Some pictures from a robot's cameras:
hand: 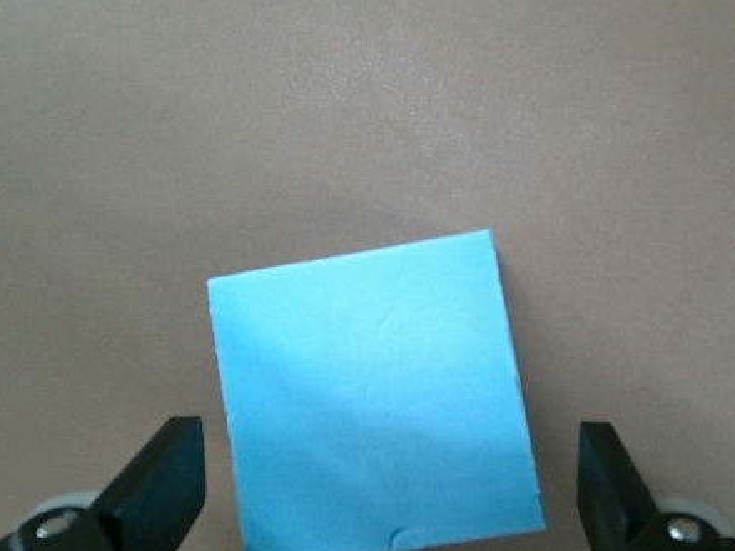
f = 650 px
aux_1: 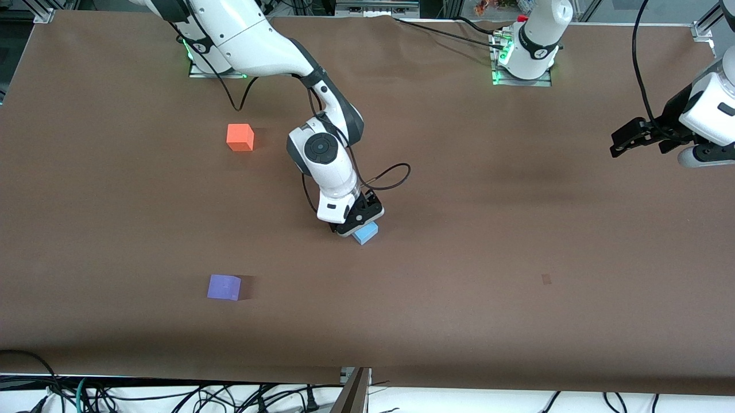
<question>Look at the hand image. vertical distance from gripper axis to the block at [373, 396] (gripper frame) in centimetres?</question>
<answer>2.5 cm up</answer>
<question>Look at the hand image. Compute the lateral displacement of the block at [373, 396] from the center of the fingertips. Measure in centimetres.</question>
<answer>0.3 cm to the left</answer>
